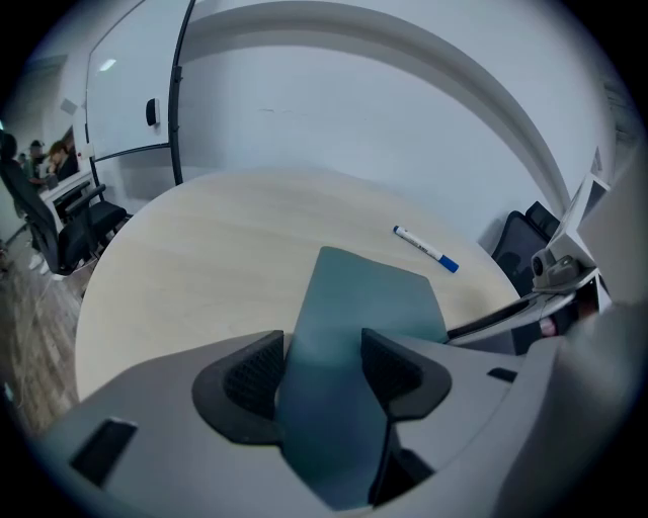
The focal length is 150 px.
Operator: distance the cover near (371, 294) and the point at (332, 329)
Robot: Looks like 4.9 centimetres.
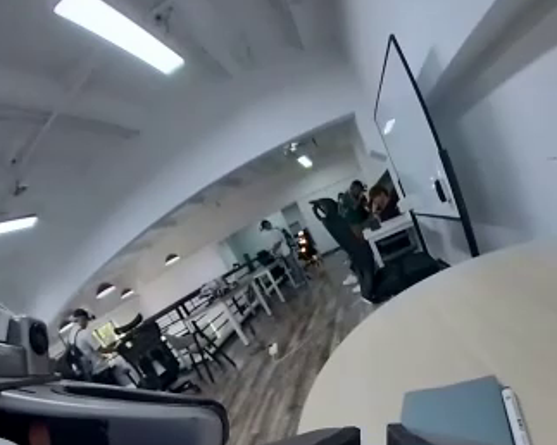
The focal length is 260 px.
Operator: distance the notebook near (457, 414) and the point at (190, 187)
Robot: Looks like 386.6 centimetres.
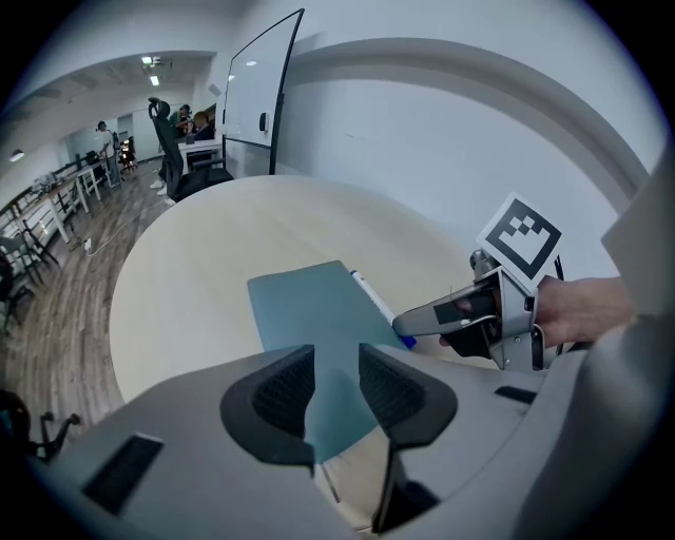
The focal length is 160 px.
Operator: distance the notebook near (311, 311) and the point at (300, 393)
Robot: Looks like 11.4 centimetres.
